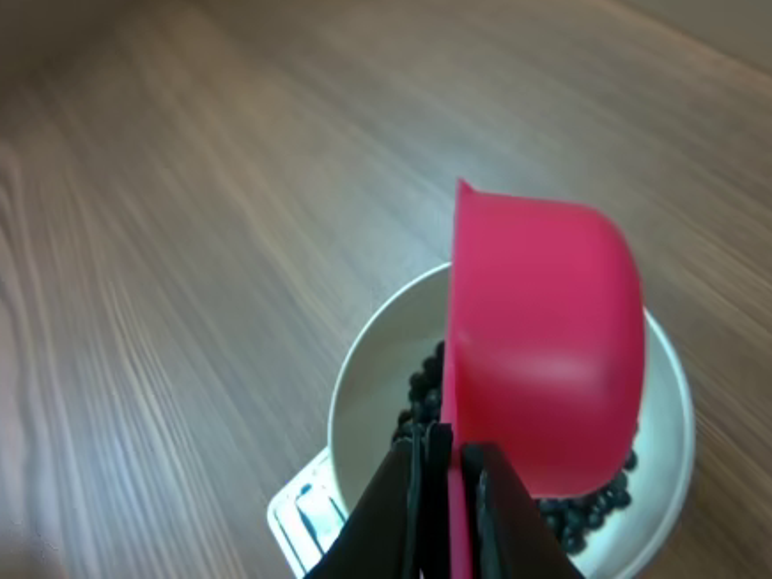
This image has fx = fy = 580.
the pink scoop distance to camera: 128 mm
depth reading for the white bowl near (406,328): 319 mm
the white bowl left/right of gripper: Left
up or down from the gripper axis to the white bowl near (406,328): Down
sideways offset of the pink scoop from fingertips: 21 mm right
